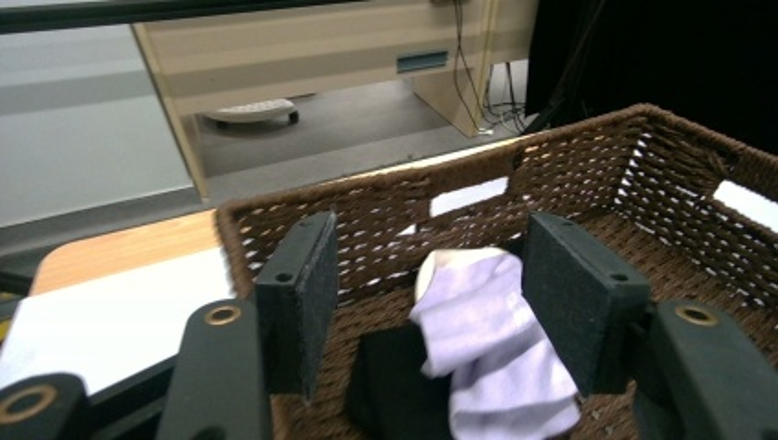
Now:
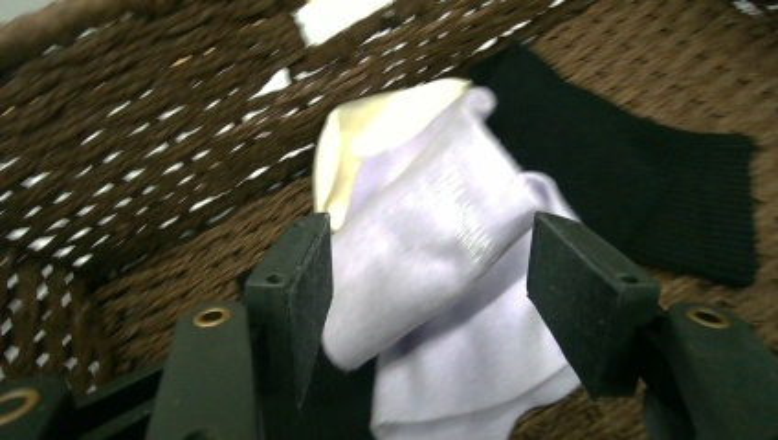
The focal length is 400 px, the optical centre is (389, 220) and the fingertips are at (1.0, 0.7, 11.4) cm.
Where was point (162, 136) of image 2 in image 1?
[350, 244]
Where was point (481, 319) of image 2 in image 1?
[515, 363]
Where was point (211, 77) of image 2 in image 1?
[384, 221]
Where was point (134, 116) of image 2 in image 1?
[345, 230]
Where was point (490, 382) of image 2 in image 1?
[521, 394]
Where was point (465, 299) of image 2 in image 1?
[506, 352]
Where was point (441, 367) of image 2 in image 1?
[492, 386]
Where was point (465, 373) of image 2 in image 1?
[506, 390]
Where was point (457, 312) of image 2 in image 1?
[502, 360]
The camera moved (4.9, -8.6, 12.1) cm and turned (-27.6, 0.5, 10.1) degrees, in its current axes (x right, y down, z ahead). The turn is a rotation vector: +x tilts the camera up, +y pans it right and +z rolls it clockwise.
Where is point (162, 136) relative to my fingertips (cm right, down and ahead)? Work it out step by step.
In image 1: (350, 244)
Lens distortion: small
Corrected for the turn = (350, 244) rotated by (27.6, -0.5, -10.1) degrees = (330, 49)
Parallax in x = 330 - 162 = 168 px
Pixels from centre = 330 - 389 = -59 px
Depth = (focal length * move right - pixels from centre * move ahead) / parallax = (400 * 4.9 - (-59) * 12.1) / 168 = (1960 - (-713.9)) / 168 = 2673.9 / 168 = 15.9 cm
Right of the camera = (x - centre x) * depth / focal length = (162 - 389) * 15.9 / 400 = -9.0 cm
Down from the camera = (y - centre y) * depth / focal length = (136 - 220) * 15.9 / 400 = -3.3 cm
Offset = (right, down, depth) - fingertips = (-9.0, -3.3, 15.9) - (1.0, 0.7, 11.4) = (-10.0, -4.0, 4.5) cm
Between the fingers? no
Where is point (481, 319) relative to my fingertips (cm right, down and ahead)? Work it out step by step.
In image 1: (515, 363)
Lens distortion: small
Corrected for the turn = (515, 363) rotated by (27.6, -0.5, -10.1) degrees = (512, 142)
Parallax in y = 142 - 319 = -177 px
Pixels from centre = 142 - 220 = -78 px
Depth = (focal length * move down - pixels from centre * move ahead) / parallax = (400 * (-8.6) - (-78) * 12.1) / (-177) = (-3440 - (-943.8)) / (-177) = -2496.2 / (-177) = 14.1 cm
Right of the camera = (x - centre x) * depth / focal length = (481 - 389) * 14.1 / 400 = 3.2 cm
Down from the camera = (y - centre y) * depth / focal length = (319 - 220) * 14.1 / 400 = 3.5 cm
Offset = (right, down, depth) - fingertips = (3.2, 3.5, 14.1) - (1.0, 0.7, 11.4) = (2.2, 2.8, 2.7) cm
Between the fingers? no
